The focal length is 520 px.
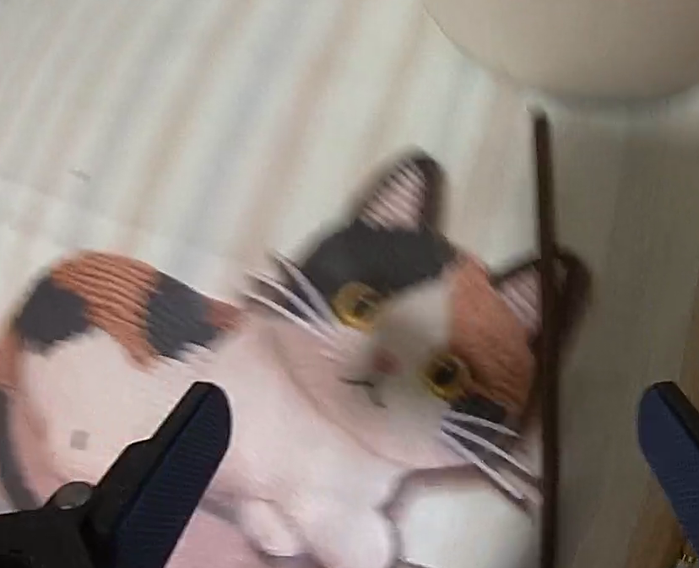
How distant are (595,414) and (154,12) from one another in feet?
0.983

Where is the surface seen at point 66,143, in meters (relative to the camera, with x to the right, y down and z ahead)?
(-0.161, -0.073, 0.250)

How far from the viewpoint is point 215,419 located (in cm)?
11.1

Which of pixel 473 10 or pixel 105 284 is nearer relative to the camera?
pixel 473 10

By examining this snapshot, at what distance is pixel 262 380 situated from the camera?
0.196 m

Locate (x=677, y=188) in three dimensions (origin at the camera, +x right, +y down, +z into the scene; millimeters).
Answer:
(126, -35, 168)

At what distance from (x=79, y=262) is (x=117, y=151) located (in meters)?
0.058

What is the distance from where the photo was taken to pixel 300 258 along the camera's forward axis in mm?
201

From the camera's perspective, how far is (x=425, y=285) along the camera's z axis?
0.187 m

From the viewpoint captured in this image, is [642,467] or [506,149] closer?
[642,467]

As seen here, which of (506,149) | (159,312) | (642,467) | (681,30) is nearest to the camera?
(681,30)

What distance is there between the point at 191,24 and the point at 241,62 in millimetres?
49

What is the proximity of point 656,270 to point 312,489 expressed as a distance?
0.498 ft

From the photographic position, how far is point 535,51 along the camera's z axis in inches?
6.30

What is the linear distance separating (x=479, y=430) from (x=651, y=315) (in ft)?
0.247

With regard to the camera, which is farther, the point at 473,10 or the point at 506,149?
the point at 506,149

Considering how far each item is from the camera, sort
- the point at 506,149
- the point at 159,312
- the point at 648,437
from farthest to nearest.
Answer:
the point at 159,312, the point at 506,149, the point at 648,437

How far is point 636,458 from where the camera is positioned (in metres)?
0.155

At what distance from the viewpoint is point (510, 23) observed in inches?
6.08

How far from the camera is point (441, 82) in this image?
200mm

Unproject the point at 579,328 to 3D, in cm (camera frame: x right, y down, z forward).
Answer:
(8.1, 1.7, 17.0)

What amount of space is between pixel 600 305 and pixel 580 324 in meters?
0.010

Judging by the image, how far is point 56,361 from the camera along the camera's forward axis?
0.224 meters
